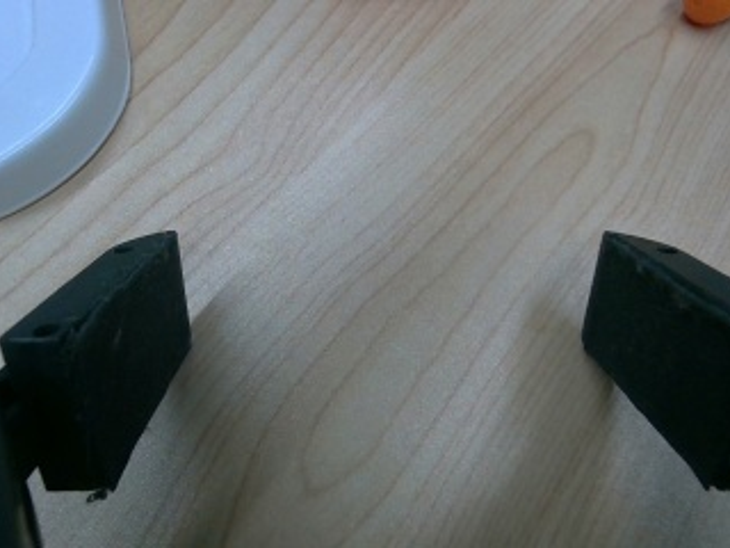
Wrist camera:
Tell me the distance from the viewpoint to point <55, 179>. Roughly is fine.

0.11 m

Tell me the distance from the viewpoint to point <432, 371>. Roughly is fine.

0.10 m

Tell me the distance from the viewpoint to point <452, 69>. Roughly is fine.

0.13 m

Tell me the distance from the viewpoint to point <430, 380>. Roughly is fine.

0.10 m

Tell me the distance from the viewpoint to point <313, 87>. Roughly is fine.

0.13 m

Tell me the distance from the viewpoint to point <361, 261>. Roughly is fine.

0.11 m

